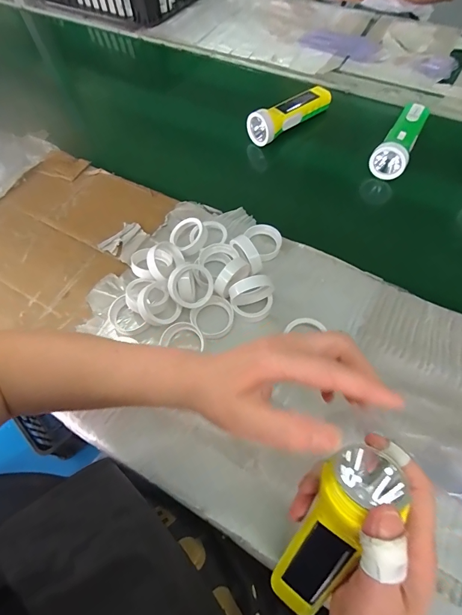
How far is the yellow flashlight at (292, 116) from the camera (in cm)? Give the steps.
Endpoints: (248, 135), (326, 89)
Physical size ~ 16.3 cm
Apparent size = sqrt((326 - 248)**2 + (135 - 89)**2) = 91 px
Focal length ~ 340 px
Distance from the camera = focal length * physical size / apparent size = 340 * 16.3 / 91 = 60.9 cm
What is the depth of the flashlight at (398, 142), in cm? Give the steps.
Endpoints: (425, 106), (377, 179)
Physical size ~ 14.3 cm
Apparent size = sqrt((425 - 377)**2 + (179 - 106)**2) = 87 px
Distance from the camera = focal length * physical size / apparent size = 340 * 14.3 / 87 = 55.9 cm
